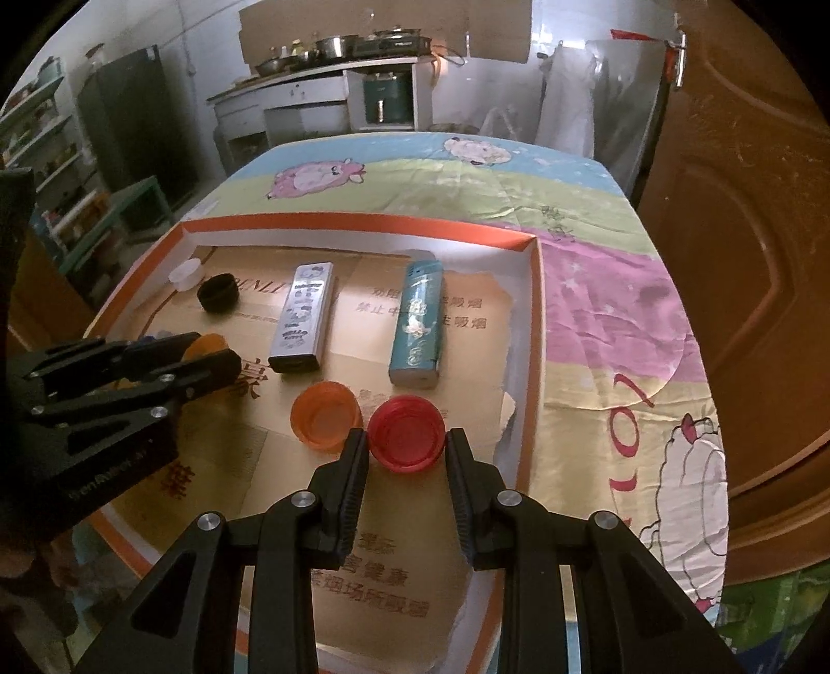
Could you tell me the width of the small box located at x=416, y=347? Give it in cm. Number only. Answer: 2.2
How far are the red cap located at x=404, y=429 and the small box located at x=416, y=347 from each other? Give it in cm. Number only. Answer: 4.1
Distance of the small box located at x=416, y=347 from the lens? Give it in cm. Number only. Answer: 14.6
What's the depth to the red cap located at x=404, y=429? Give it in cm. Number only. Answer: 12.0
